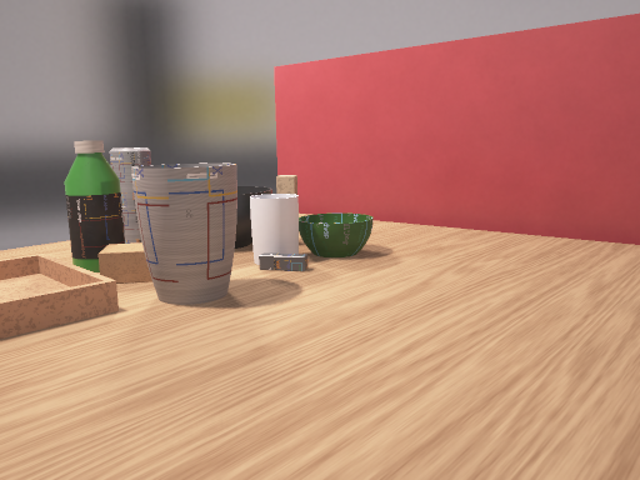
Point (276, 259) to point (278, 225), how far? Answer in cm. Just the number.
4
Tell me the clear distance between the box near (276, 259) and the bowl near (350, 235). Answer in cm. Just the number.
5
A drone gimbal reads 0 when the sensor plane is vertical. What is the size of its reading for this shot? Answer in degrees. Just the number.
10
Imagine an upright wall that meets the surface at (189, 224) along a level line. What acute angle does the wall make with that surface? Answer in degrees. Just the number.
5
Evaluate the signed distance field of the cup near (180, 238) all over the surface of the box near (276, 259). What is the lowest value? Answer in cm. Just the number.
7
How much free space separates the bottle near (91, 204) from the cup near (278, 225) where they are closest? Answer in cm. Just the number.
15
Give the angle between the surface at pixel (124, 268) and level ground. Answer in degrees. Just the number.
90
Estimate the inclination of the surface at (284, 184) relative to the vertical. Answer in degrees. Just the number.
0
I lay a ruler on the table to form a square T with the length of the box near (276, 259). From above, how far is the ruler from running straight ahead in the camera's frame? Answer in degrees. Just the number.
15
